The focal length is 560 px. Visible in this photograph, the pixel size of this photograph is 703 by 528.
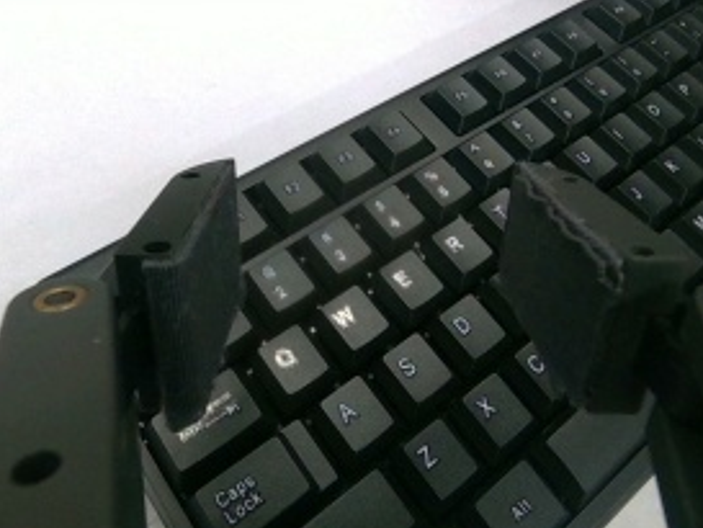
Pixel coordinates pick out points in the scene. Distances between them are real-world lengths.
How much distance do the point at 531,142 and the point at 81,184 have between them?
142mm

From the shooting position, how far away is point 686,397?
0.232ft

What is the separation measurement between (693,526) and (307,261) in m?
0.10

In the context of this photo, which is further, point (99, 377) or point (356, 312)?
point (356, 312)

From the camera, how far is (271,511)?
0.12 m

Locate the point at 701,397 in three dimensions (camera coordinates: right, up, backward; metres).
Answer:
(0.042, -0.016, -0.068)

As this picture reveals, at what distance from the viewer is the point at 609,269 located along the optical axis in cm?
7.9

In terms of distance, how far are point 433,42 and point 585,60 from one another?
5.9 cm

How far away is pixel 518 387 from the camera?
0.14 meters

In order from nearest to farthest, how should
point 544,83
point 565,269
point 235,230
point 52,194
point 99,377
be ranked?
1. point 99,377
2. point 565,269
3. point 235,230
4. point 52,194
5. point 544,83

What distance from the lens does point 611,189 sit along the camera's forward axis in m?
0.18

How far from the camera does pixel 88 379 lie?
0.205 ft

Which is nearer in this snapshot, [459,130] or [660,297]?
[660,297]

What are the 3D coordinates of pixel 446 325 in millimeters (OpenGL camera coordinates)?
(24, -16, -143)

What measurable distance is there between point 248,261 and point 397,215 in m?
0.04

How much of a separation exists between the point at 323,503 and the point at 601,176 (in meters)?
0.12

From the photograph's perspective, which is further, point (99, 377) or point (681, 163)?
point (681, 163)

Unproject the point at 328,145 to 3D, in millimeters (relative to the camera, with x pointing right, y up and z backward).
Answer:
(-7, 35, -166)

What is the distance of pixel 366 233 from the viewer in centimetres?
15.6

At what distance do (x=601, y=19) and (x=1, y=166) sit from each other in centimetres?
21.9

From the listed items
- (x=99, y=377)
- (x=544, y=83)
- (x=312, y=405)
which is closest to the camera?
(x=99, y=377)

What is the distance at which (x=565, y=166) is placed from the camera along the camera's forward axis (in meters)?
0.18

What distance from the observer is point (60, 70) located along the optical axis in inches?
7.59
